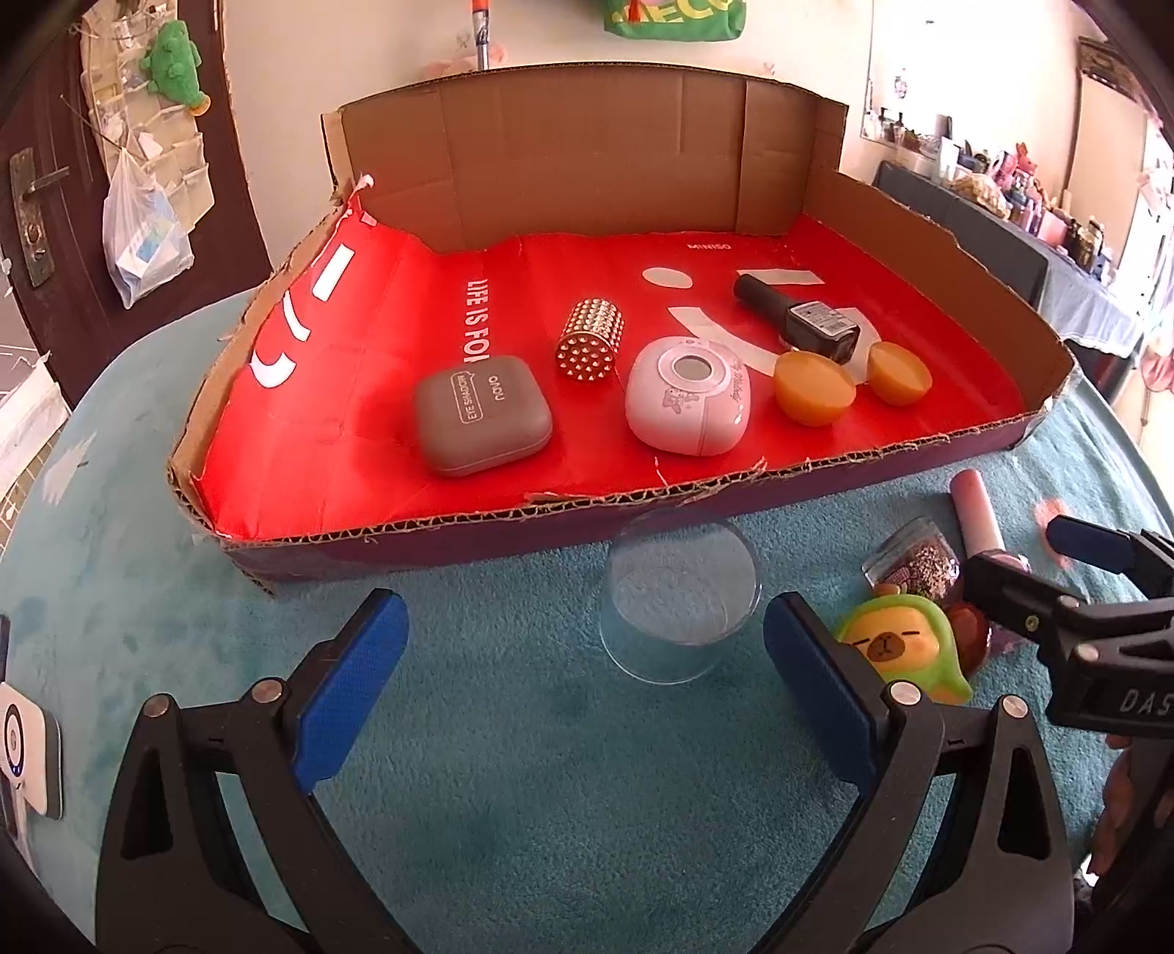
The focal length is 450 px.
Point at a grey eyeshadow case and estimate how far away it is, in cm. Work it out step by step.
Pixel: (481, 423)
Endpoints: (417, 434), (544, 396)
Span in pixels = √((544 − 417)² + (434 − 396)²) = 133 px
True span ≈ 4.7 cm
Depth = focal length × true span / span in pixels = 450 × 4.7 / 133 = 15.9 cm
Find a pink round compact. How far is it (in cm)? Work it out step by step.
Pixel: (687, 404)
Endpoints: (627, 384), (750, 408)
Span in pixels = √((750 − 627)² + (408 − 384)²) = 125 px
True span ≈ 4.5 cm
Depth = focal length × true span / span in pixels = 450 × 4.5 / 125 = 16.2 cm
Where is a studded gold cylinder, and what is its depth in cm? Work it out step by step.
Pixel: (589, 338)
Endpoints: (561, 334), (618, 346)
Span in pixels = √((618 − 561)² + (346 − 334)²) = 58 px
True span ≈ 2.3 cm
Depth = focal length × true span / span in pixels = 450 × 2.3 / 58 = 17.8 cm
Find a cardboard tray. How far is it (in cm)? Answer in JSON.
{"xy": [456, 518], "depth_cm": 10.1}
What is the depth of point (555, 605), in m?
0.13
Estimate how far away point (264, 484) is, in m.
0.13
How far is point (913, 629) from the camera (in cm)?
8.7
